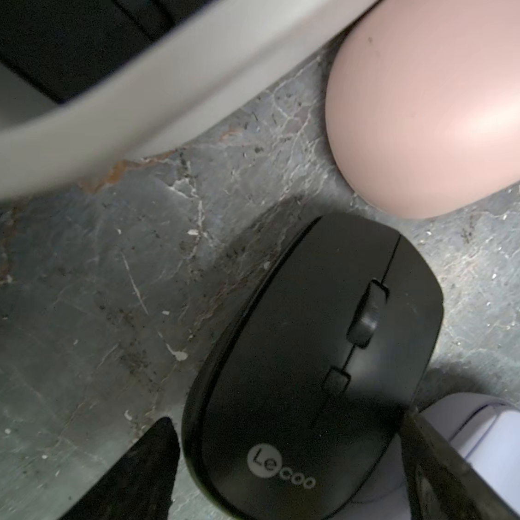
Question: Moving forward 3 centimeters, would the gripper's fingertips stop short of the pink mouse near (474, 89)? (Y/N)
Answer: N

Question: to avoid bumping into the pink mouse near (474, 89), should the gripper go left or right?
Answer: left

Question: The black mouse near (302, 392) stays where it is. Does the pink mouse near (474, 89) need to be moved left or right to reach it?
Answer: left

Question: Relative to the photo, should the pink mouse near (474, 89) be pushed down or up so it arrives at the black mouse near (302, 392)?
Answer: down

